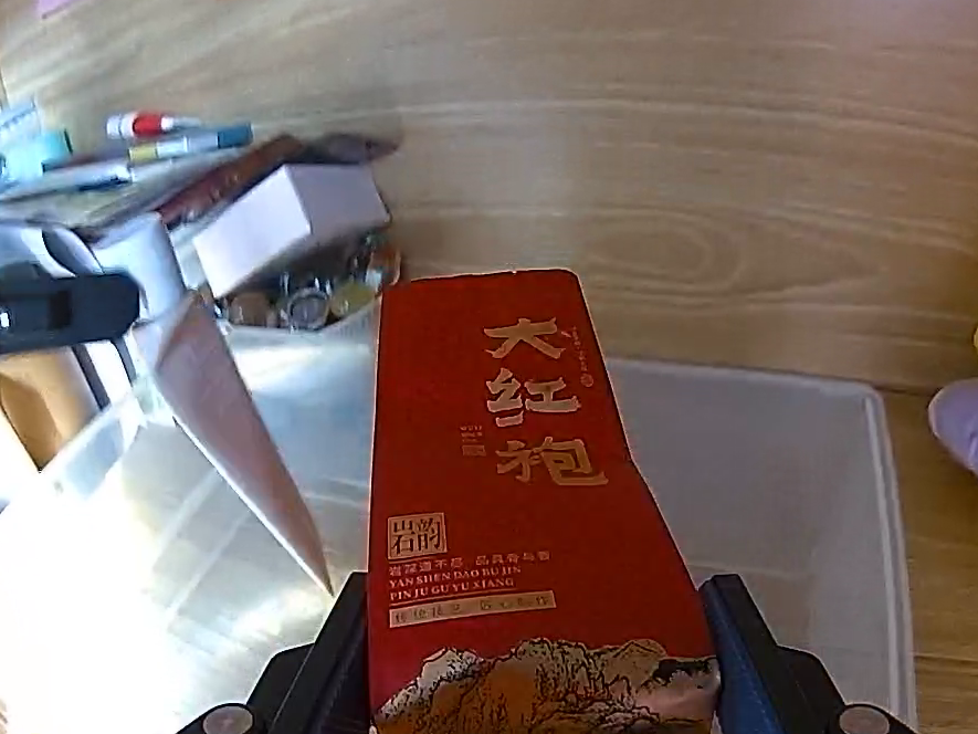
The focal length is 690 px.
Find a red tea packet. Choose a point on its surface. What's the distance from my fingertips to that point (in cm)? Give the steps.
Where the fingertips would meet: pixel (547, 611), depth: about 12.9 cm
Red tea packet: pixel (537, 625), depth: about 10.0 cm
Forward = object depth - fingertip depth = 10.0 - 12.9 = -2.9 cm
Right of the fingertips: about -0.2 cm
Down from the fingertips: about -0.6 cm
Total distance = sqrt(forward^2 + right^2 + down^2) = sqrt((-2.9)^2 + (-0.2)^2 + (-0.6)^2) = 3.0 cm
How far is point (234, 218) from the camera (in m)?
0.29
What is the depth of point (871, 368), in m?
0.31
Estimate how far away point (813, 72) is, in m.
0.24
